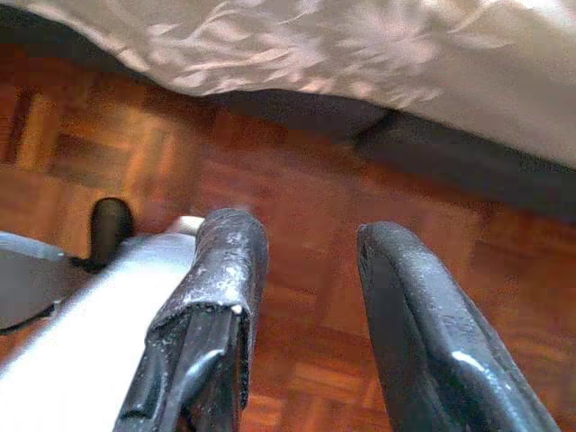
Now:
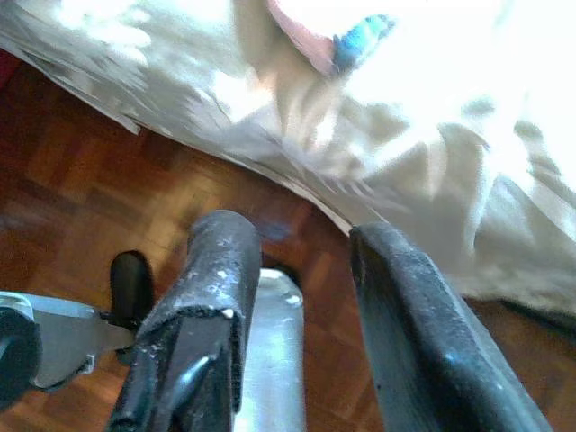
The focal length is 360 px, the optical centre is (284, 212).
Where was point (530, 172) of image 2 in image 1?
out of view
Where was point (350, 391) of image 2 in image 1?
hidden
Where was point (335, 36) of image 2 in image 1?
out of view
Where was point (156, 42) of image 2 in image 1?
out of view
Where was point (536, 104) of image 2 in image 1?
out of view
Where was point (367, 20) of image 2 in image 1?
out of view
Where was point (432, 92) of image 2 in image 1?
out of view
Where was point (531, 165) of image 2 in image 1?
out of view
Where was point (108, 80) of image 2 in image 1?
out of view
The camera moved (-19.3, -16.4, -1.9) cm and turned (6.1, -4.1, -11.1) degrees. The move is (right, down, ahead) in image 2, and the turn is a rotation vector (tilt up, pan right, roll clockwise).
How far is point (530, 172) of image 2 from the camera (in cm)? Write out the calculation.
Same point in image 1: out of view, so can't triangulate
Depth by eye ≈ 24.5 cm
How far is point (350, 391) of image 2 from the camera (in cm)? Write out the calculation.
Same point in image 1: hidden, so can't triangulate
Depth by eye ≈ 66.7 cm
